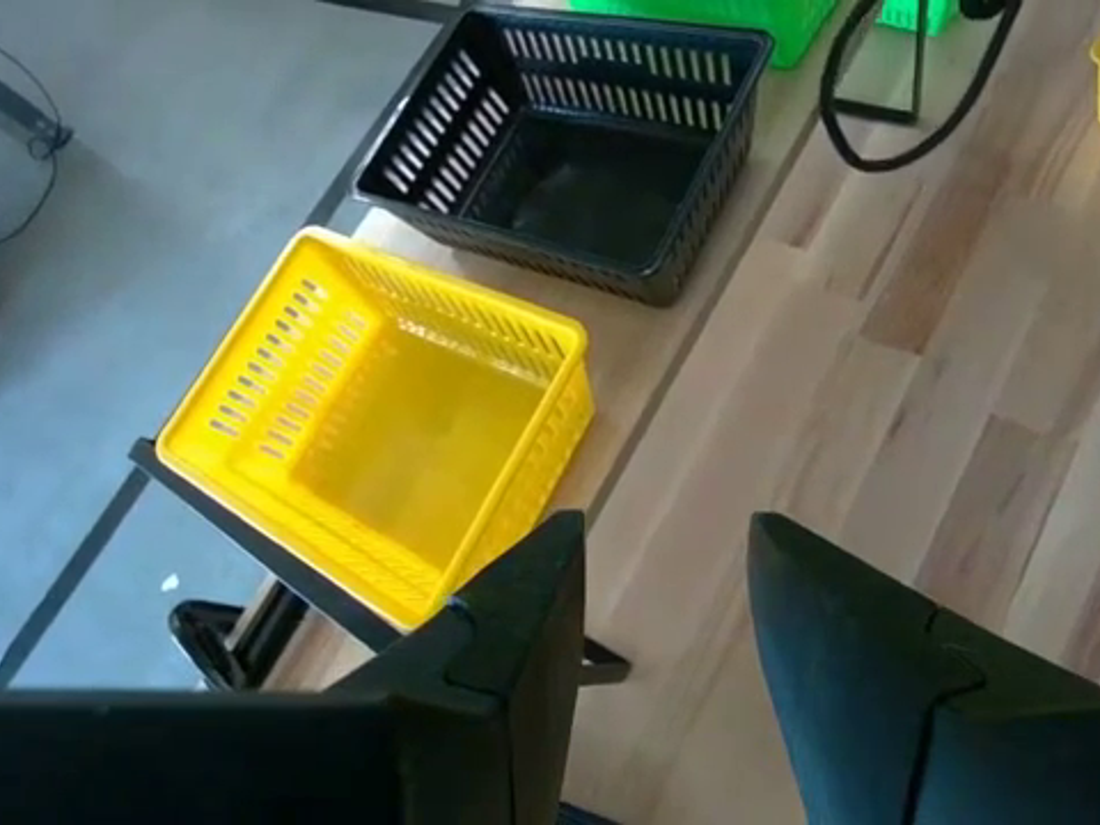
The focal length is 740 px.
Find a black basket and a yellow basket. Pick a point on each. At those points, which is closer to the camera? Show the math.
Black basket: at (558, 150), depth ≈ 38.5 cm
Yellow basket: at (381, 420), depth ≈ 34.7 cm
Compare the depths: 34.7 < 38.5
Closer: yellow basket
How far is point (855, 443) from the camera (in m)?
0.416
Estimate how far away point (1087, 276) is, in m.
0.410
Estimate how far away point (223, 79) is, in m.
2.316
